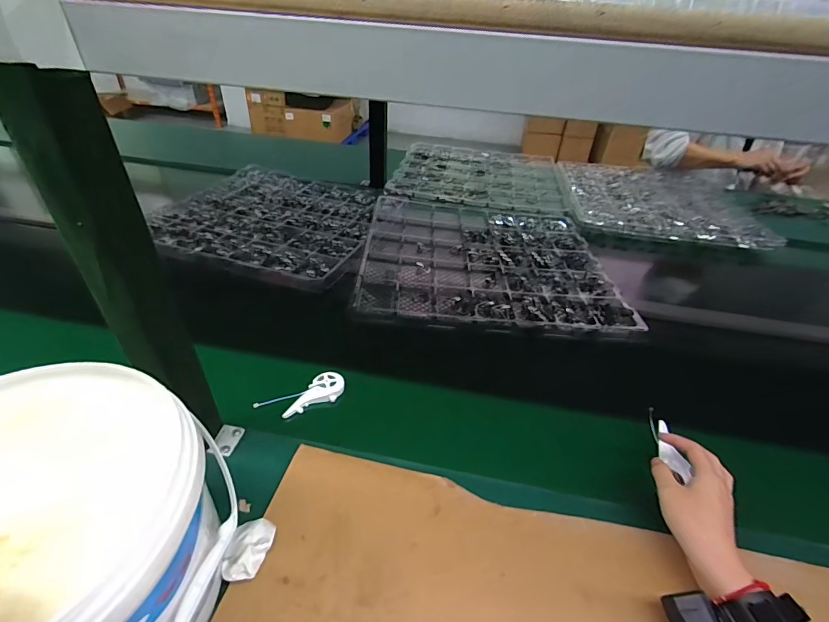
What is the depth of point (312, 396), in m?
0.567
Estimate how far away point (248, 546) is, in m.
0.393
